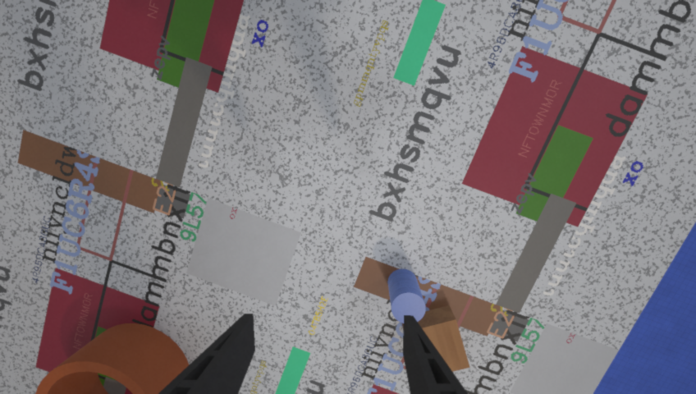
Prompt: In the gripper frame, what is the left/right and up/down move toward the block located at (445,336)? (Unit: meters)
Response: right: 0.076, then down: 0.069

Prompt: What is the remaining forward travel for the fingers to reach the roll of tape located at (120,359)? (Unit: meters)
Response: 0.095

Prompt: What's the planar correction from the current tool axis to the roll of tape located at (120,359)? (Unit: meters)
Response: left: 0.158, then down: 0.084

